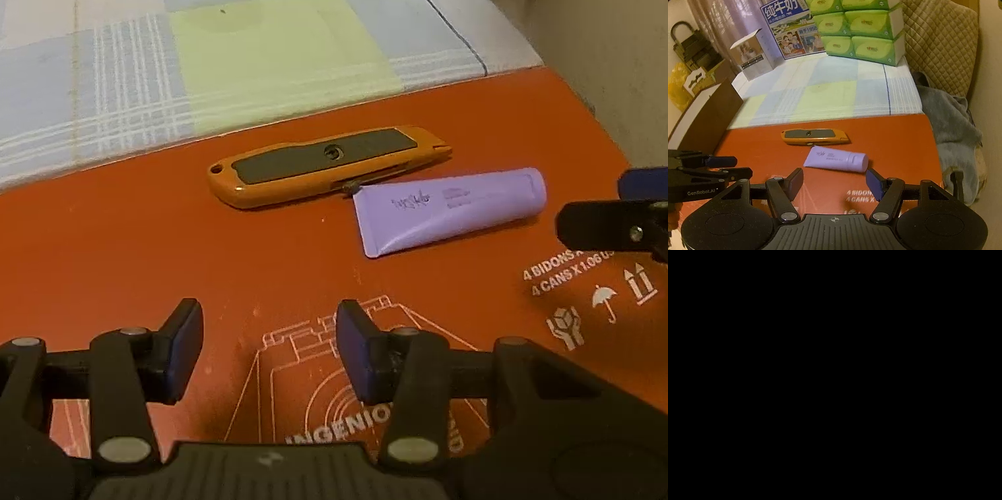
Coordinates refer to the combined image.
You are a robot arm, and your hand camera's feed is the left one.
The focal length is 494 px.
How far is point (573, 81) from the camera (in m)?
0.820
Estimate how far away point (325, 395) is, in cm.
21.7
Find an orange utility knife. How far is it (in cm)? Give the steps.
Position in the image: (328, 175)
Edge pixels: (324, 138), (335, 191)
Apparent span = sqrt((335 - 324)^2 + (191 - 138)^2) = 54 px
Actual span: about 3.2 cm
Depth = focal length * actual span / apparent span = 494 * 3.2 / 54 = 29.3 cm
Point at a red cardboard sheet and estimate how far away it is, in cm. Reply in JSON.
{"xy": [54, 273], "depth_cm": 24.7}
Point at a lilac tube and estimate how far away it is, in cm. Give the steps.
Position in the image: (450, 212)
Edge pixels: (445, 177), (458, 237)
Apparent span = sqrt((458 - 445)^2 + (237 - 177)^2) = 61 px
Actual span: about 3.4 cm
Depth = focal length * actual span / apparent span = 494 * 3.4 / 61 = 27.5 cm
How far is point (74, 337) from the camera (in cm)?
22.8
